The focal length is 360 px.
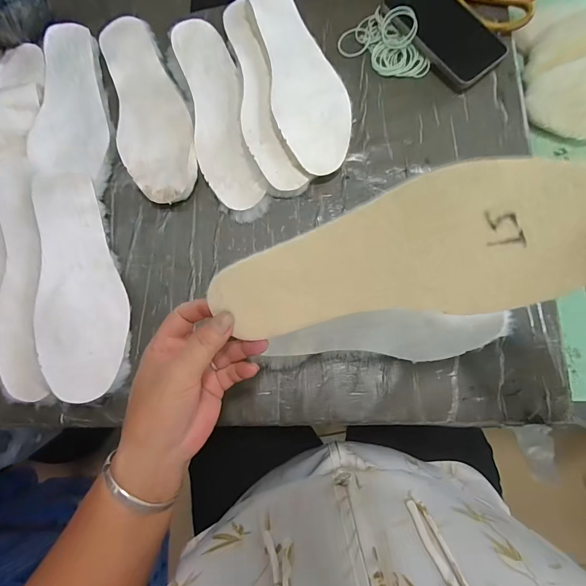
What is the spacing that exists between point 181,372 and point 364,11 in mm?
516

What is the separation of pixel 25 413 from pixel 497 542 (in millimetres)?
454

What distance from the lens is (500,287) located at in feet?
0.729

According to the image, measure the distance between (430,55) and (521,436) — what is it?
0.632 metres

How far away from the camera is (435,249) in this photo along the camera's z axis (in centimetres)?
22.4

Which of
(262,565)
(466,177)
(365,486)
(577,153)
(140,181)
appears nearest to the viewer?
(466,177)

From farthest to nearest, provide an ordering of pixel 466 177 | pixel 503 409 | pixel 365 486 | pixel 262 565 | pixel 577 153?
pixel 577 153, pixel 503 409, pixel 365 486, pixel 262 565, pixel 466 177

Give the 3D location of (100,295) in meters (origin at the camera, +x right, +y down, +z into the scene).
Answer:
(-0.215, 0.003, 0.403)

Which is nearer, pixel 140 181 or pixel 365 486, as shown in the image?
pixel 365 486

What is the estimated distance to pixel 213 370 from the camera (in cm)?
30.8

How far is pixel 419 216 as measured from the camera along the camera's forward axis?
220mm

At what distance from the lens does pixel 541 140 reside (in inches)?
18.79

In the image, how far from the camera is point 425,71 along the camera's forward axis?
17.77 inches

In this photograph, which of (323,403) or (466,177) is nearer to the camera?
(466,177)

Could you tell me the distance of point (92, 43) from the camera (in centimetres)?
48.2

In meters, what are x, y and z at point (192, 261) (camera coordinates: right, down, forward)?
(-0.119, -0.037, 0.429)

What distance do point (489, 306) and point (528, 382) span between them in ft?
0.663

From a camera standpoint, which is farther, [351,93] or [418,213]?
[351,93]

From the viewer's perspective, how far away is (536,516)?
1208 millimetres

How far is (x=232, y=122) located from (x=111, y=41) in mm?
202

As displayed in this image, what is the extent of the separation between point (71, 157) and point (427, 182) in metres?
0.425

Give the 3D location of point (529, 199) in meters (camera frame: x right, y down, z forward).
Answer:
(0.129, -0.051, 0.197)

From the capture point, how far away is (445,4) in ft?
1.488
